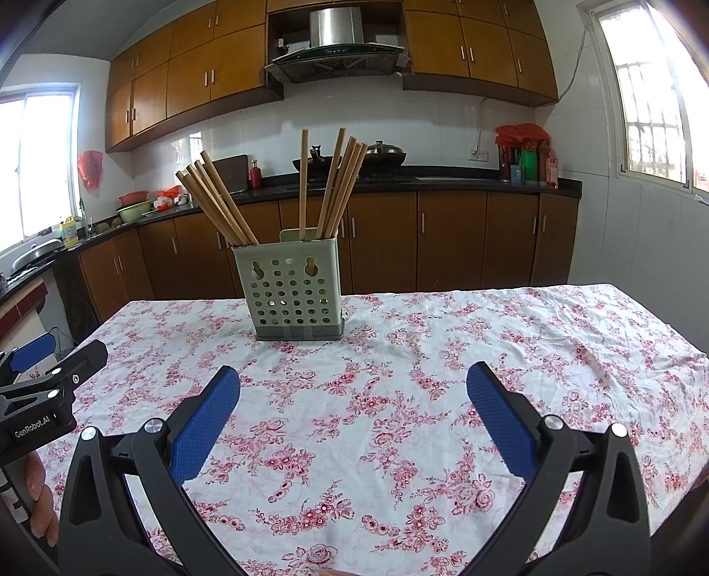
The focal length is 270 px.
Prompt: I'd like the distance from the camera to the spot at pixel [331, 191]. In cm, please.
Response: 27.3 cm.

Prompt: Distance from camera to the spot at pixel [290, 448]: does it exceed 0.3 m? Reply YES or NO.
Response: NO.

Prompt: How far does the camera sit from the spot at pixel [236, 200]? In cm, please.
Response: 141.1 cm.

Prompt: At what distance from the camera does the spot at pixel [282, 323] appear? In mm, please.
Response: 364 mm.

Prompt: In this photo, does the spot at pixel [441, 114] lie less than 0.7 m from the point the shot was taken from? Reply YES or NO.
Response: NO.

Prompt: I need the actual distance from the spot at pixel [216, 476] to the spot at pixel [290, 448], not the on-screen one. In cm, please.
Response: 7.6 cm.

